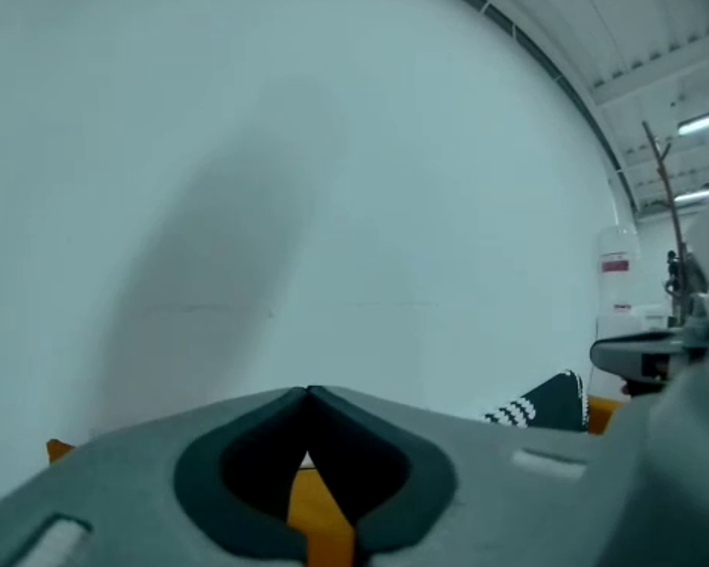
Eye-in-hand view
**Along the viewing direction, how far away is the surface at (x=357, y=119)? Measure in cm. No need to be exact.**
42 cm from the camera.

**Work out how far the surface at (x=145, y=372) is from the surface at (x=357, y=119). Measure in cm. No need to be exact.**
About 61 cm apart.

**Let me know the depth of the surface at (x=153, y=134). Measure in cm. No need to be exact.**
About 25 cm.

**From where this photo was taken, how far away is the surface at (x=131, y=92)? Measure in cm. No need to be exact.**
Roughly 22 cm.

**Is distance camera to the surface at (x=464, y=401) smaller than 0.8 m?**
Yep.

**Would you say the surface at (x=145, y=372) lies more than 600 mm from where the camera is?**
Nope.

